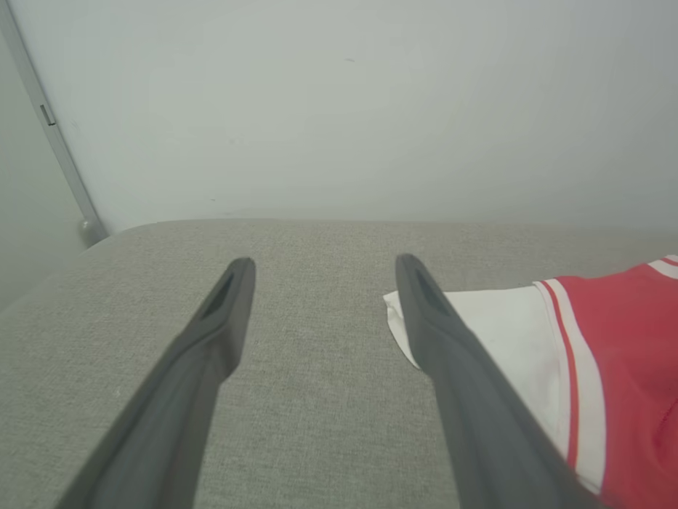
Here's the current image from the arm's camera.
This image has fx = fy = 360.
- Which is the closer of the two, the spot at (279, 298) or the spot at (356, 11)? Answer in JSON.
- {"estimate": "spot at (279, 298)"}
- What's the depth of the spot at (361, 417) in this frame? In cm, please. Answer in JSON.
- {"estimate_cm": 20.3}
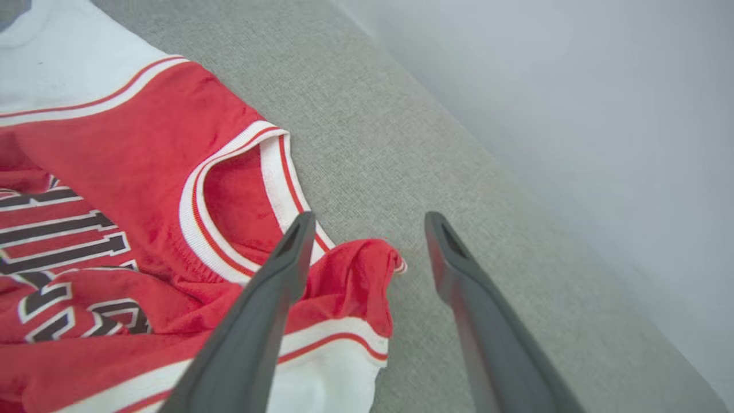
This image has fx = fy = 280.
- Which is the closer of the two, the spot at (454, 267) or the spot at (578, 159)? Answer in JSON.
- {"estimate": "spot at (454, 267)"}
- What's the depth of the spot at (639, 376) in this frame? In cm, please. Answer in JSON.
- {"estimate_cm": 21.4}
